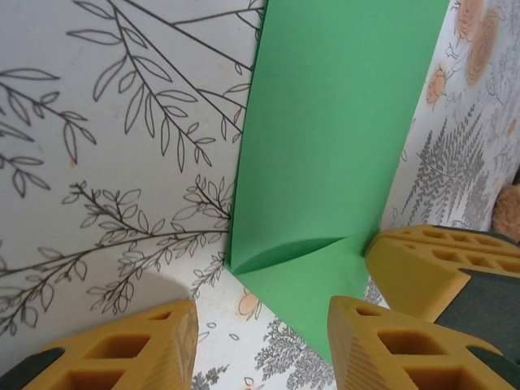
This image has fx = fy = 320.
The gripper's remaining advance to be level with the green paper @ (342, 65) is 4.0 cm.
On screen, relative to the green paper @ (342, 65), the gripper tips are lower.
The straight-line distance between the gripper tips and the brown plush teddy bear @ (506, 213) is 43.1 cm.
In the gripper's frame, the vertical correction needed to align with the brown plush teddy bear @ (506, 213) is 11.7 cm down.
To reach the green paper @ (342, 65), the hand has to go right.
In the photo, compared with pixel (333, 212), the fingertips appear lower.
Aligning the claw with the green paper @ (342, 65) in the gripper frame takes 2.5 cm right and 6.6 cm up.
